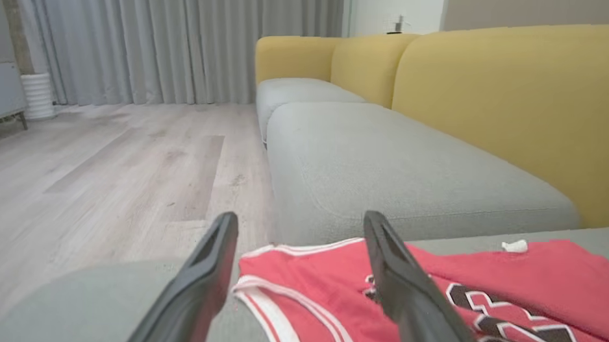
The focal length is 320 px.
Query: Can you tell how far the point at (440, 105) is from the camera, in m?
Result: 1.180 metres
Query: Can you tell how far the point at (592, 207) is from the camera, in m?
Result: 0.631 metres
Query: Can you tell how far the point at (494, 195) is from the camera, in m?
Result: 0.596 metres
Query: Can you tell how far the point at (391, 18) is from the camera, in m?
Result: 2.272 metres
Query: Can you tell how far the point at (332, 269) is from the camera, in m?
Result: 0.325 metres
